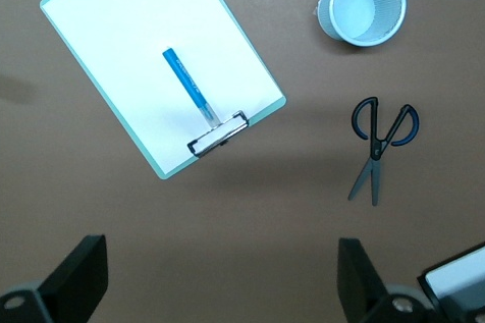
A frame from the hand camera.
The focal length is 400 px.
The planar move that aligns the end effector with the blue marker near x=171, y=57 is ten centimetres left and eight centimetres up.
